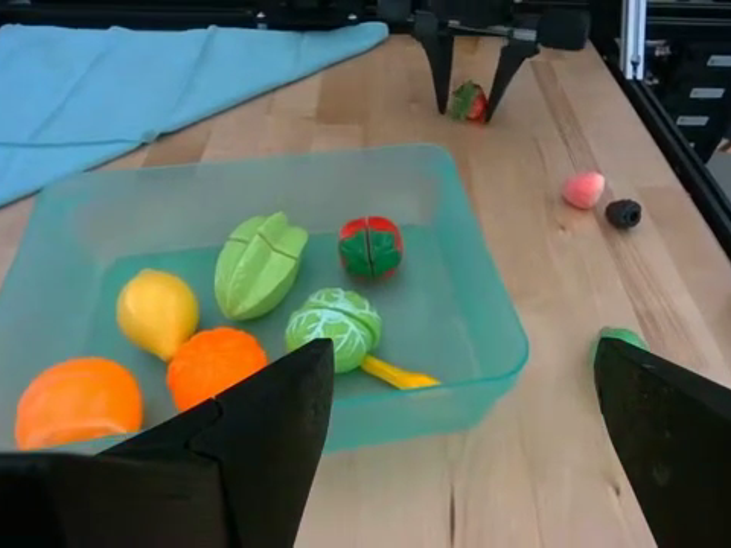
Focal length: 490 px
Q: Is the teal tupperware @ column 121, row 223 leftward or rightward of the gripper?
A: left
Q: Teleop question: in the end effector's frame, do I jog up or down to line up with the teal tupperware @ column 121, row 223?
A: down
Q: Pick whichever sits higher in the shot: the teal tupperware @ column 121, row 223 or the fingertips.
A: the teal tupperware @ column 121, row 223
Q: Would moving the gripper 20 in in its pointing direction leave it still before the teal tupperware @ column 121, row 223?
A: no
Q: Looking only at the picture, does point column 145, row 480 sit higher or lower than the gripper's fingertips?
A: lower
